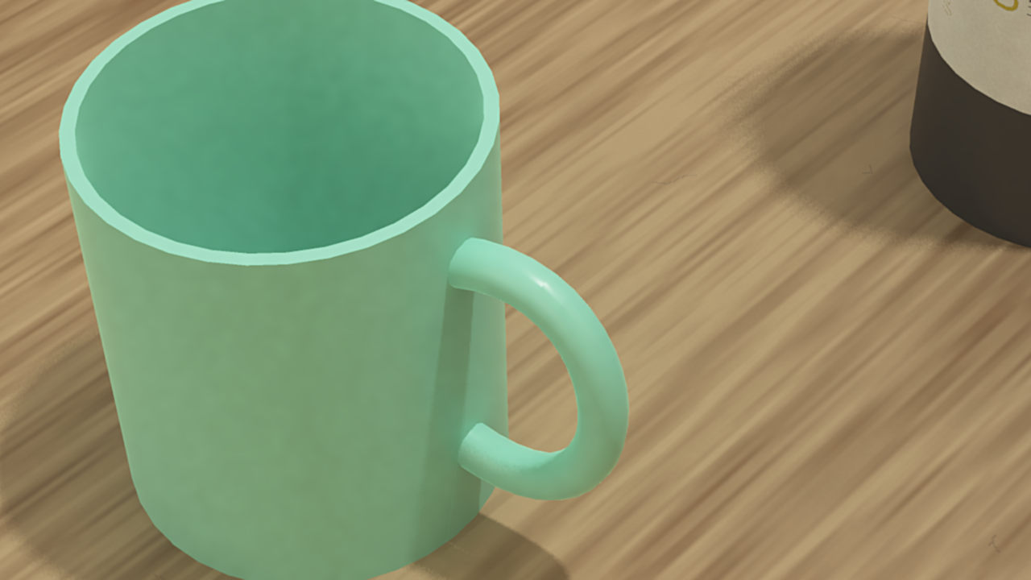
### Could you estimate how far point (38, 509) is from the camera? Round it.
About 46 centimetres.

### From the camera, how far is the mug at (333, 346)? Round it.
About 39 centimetres.

### If I'm looking through this camera, how far away is point (912, 33)? Round it.
Roughly 57 centimetres.

